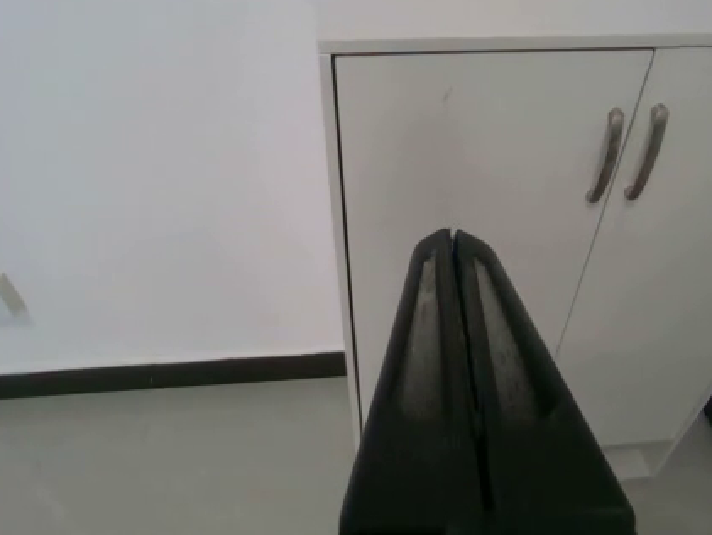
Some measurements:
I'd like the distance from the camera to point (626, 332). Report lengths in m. Close to 0.572 m.
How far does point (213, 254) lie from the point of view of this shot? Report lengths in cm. It's about 79.5 cm away.
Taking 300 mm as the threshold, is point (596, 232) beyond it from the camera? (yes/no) Yes
